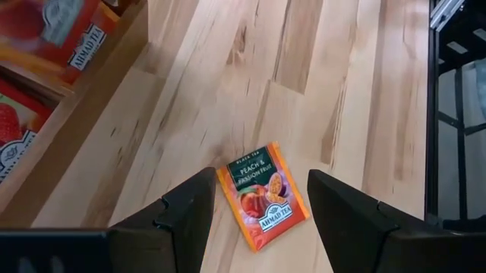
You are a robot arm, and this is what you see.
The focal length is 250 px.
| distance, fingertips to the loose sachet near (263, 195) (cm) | 11 |
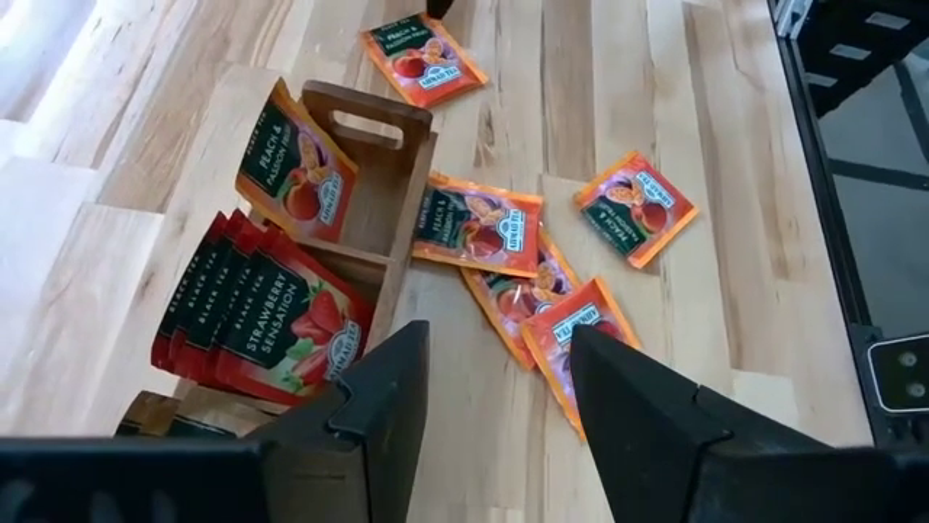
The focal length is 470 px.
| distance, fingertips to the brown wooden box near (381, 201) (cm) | 20 |
